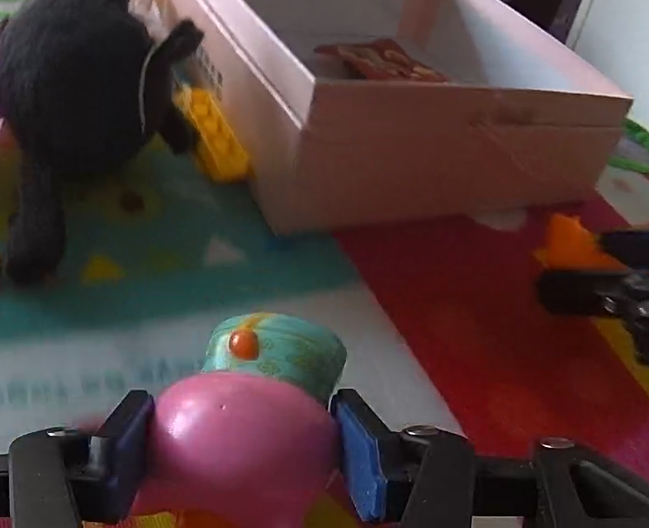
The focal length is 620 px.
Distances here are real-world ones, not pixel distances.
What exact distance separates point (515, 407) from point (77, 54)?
0.678 feet

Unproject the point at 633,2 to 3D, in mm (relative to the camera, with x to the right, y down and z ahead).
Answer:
(471, -377, 775)

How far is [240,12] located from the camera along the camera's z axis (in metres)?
0.25

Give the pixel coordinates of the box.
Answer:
[402,155]

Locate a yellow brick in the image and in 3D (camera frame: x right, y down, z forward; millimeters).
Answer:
(216, 130), at (-48, -60, 272)

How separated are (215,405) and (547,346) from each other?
168 mm

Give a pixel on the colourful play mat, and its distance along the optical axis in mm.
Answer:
[443,304], 243 mm

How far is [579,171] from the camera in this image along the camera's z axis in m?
0.31

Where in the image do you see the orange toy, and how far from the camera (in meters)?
(563, 238), 0.245 meters

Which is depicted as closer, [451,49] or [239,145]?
[239,145]

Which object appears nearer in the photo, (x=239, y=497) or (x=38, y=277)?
(x=239, y=497)

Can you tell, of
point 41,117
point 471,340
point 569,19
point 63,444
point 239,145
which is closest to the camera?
point 63,444

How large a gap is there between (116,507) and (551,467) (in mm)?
70

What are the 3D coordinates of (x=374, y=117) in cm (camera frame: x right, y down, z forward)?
(1.9, -5.4, 22.5)

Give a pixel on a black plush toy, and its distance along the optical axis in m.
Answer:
[72, 106], 0.210 m

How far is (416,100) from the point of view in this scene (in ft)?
0.75

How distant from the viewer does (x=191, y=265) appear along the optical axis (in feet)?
0.74

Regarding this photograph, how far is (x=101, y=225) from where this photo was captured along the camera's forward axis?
8.97 inches

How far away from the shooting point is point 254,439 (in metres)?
0.11

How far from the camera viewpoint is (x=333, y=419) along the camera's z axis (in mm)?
128

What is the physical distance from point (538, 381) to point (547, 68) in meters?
0.21

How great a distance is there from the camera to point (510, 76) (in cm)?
37.4
